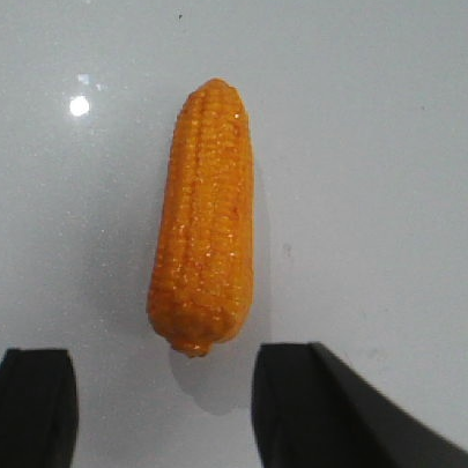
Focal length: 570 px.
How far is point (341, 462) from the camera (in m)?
0.081
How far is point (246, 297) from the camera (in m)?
0.240
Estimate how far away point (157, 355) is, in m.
0.276
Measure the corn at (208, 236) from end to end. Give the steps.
Real span ≈ 13.2 cm
Edges: (190, 356), (232, 88)
Span in pixels = √((232 − 190)² + (356 − 88)²) = 271 px
